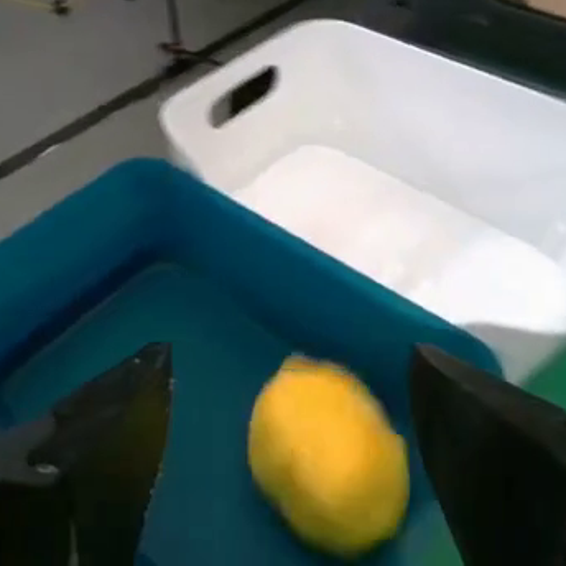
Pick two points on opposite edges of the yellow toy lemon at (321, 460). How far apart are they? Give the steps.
Actual size ≈ 5.3 cm
Edges: (270, 502), (383, 412)
Size in the image = √((383 − 270)² + (502 − 412)²) = 144 px
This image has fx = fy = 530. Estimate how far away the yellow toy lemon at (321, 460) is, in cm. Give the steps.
Depth = focal length × actual size ÷ size in the image = 530 × 5.3 ÷ 144 = 19.5 cm
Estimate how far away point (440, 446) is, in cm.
9.0
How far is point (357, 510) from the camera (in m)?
0.178
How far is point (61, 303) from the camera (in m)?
0.255
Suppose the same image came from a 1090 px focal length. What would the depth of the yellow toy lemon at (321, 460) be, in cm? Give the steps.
Depth = focal length × actual size ÷ size in the image = 1090 × 5.3 ÷ 144 = 40.1 cm
